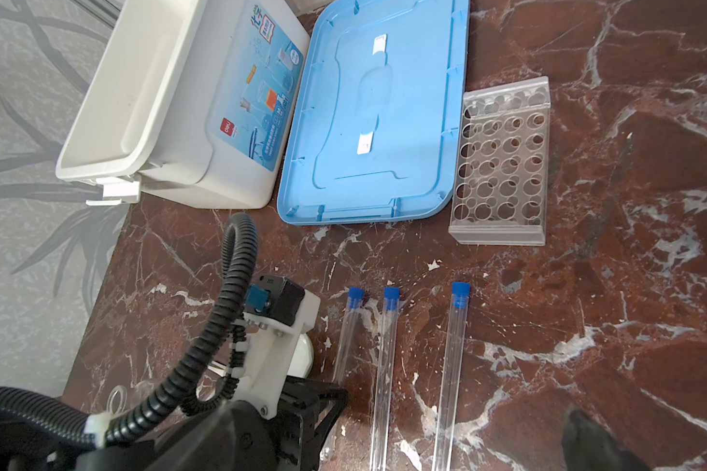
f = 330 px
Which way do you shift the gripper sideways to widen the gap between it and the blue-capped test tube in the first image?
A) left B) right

A

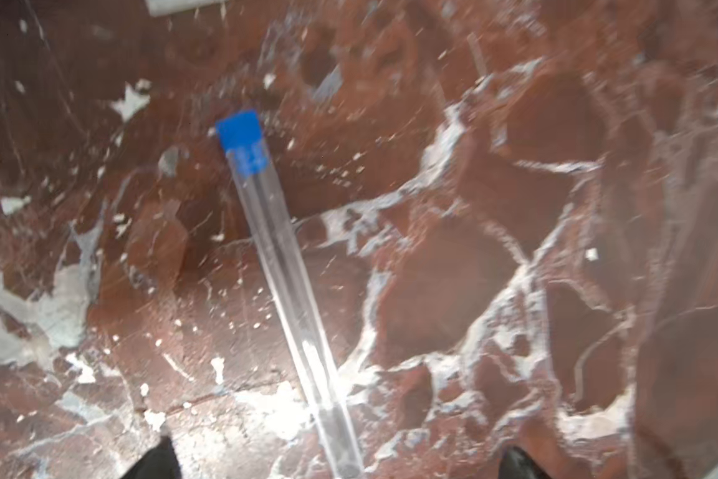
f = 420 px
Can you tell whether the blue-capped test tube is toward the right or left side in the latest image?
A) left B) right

A

